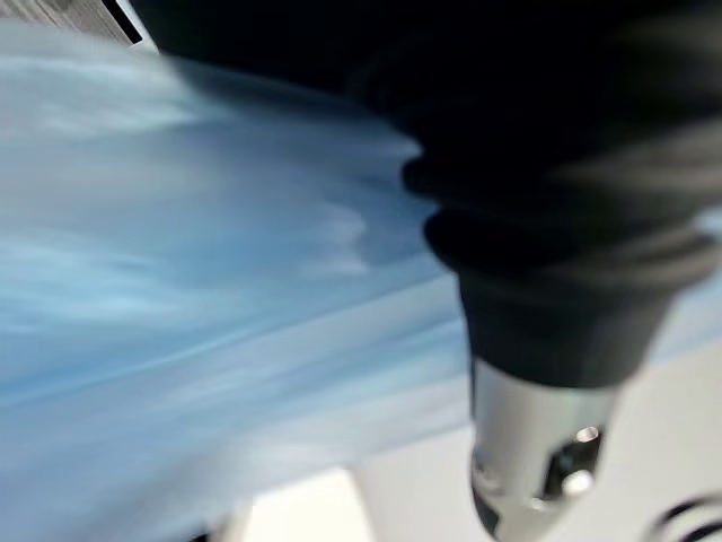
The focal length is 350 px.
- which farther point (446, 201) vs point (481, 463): Point (481, 463).
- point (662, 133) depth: 11.4 cm.
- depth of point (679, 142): 11.5 cm.
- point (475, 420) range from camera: 20.4 cm.
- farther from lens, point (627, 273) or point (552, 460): Point (552, 460).
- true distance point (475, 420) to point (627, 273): 11.8 cm.
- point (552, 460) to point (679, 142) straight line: 15.3 cm.
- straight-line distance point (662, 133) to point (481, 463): 18.9 cm.
